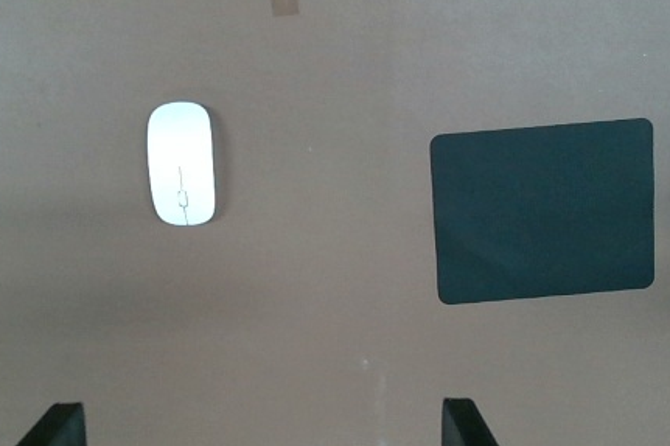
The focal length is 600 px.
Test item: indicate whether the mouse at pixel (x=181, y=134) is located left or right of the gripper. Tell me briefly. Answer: The mouse at pixel (x=181, y=134) is positioned to the gripper's left.
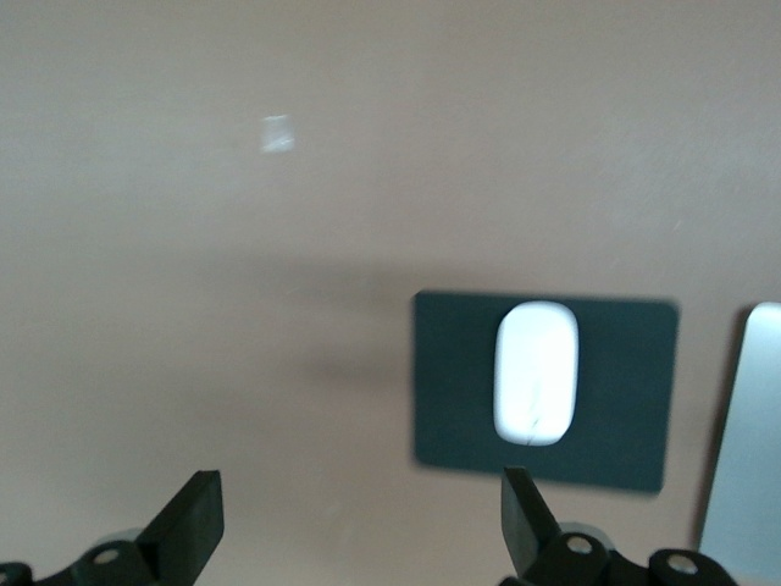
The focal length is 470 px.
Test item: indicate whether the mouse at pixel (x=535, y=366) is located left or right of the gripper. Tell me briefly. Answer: The mouse at pixel (x=535, y=366) is positioned to the gripper's right.
